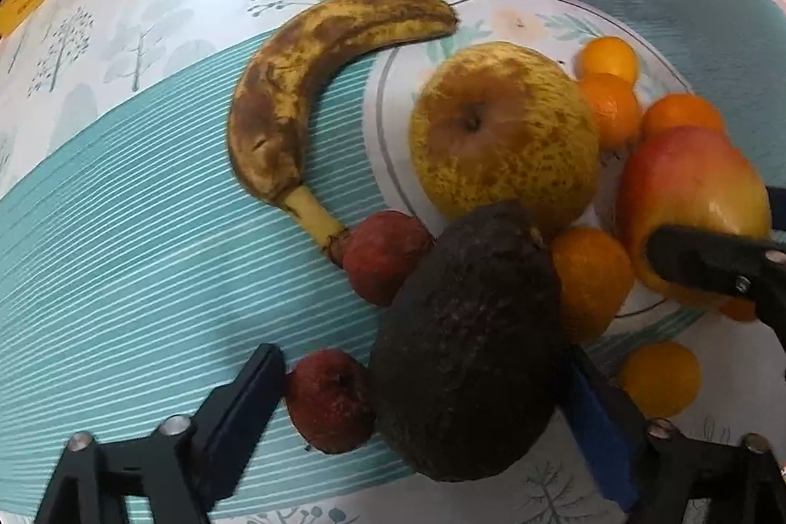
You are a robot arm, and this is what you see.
Working leftmost-first in the camera view, which should be grasped before the other, the spotted banana or the speckled pear? Answer: the spotted banana
If something is placed just right of the speckled pear in the picture, is it on the side of the speckled pear that faces the spotted banana? Answer: no
If the only one of the dark avocado and the spotted banana left unmoved is the one nearest the lens, is the dark avocado left unmoved? Answer: yes
